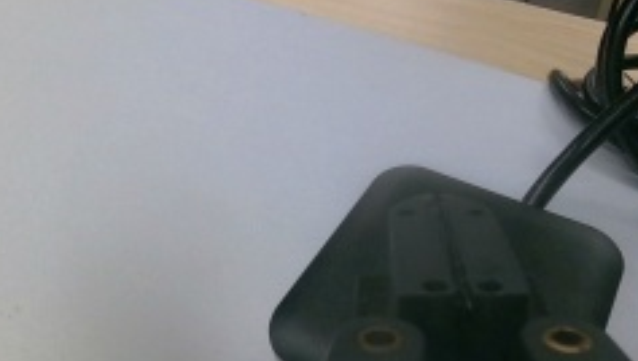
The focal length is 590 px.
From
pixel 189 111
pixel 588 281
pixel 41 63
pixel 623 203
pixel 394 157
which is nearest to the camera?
pixel 588 281

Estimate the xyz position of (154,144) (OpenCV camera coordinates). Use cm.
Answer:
(-6.6, -1.5, 24.8)

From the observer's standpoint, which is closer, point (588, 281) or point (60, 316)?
point (588, 281)

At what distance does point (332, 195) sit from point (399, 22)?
0.523 ft

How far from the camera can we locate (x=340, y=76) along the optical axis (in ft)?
0.89

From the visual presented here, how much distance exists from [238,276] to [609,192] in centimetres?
13.8

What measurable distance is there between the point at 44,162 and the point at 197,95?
0.223 ft

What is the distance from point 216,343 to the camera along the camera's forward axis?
17.8 cm

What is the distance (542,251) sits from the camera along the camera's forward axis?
0.12m

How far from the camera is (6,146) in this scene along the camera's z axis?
255 mm

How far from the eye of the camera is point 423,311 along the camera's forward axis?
0.08 meters

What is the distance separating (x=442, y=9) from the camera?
345 millimetres

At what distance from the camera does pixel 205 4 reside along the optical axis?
0.33 m

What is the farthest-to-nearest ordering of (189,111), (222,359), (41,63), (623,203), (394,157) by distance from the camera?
(41,63) → (189,111) → (394,157) → (623,203) → (222,359)

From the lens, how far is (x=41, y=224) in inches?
8.71

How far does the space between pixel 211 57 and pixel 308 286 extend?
195 mm

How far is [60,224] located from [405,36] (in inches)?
7.91

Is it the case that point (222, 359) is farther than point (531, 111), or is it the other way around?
point (531, 111)

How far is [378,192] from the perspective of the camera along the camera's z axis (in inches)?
5.18

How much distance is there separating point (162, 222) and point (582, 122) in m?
0.17

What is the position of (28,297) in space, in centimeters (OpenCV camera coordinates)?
(-9.3, 3.8, 19.8)

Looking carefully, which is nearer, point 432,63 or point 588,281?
point 588,281

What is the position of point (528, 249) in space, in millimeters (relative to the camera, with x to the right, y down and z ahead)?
(46, 15, 123)
